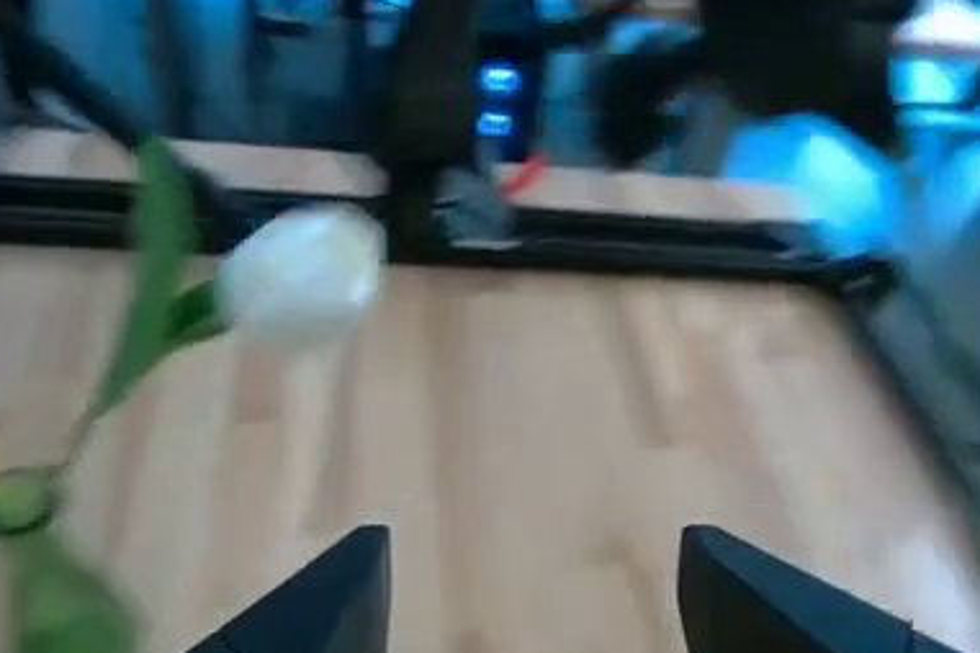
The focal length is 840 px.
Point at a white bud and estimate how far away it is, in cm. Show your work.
Position in the image: (294, 278)
Opposite edges: (218, 289), (378, 266)
Size in pixels = √((378 - 218)² + (289 - 266)²) = 162 px
True size ≈ 3.8 cm
Depth = focal length · true size / size in pixels = 840 · 3.8 / 162 = 19.7 cm
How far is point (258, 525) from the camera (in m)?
0.48
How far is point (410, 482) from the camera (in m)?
0.52
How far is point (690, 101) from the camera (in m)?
0.33
